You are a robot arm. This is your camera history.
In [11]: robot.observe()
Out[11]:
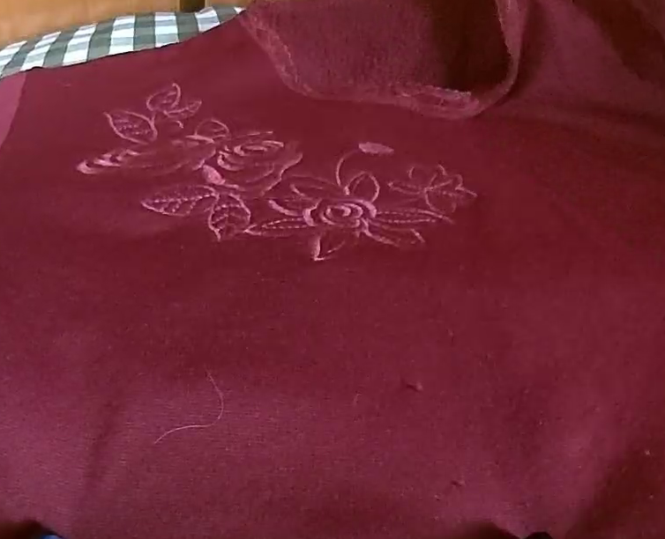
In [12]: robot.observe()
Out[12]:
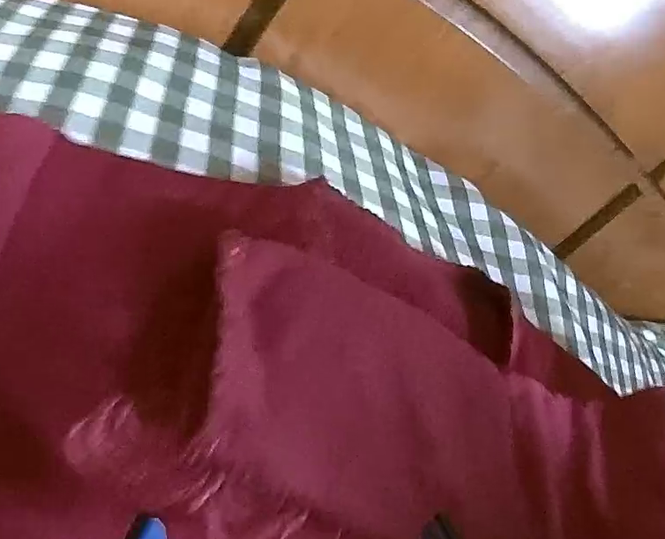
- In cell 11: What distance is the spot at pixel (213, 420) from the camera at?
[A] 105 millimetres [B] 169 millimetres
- [A]
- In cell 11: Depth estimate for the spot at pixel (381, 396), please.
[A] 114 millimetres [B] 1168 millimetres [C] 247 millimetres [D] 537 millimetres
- [A]
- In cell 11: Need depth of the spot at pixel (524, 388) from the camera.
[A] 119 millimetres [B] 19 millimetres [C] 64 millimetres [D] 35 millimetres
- [A]
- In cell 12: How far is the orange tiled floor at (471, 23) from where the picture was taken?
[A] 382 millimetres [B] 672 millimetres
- [A]
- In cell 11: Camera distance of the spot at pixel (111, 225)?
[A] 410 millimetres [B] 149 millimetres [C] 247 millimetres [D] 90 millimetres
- [B]
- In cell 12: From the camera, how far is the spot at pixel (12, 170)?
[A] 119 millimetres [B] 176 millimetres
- [B]
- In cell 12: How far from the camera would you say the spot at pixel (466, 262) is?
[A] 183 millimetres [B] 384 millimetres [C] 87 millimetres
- [B]
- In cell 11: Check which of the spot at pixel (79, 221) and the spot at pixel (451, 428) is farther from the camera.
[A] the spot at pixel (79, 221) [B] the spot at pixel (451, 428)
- [A]
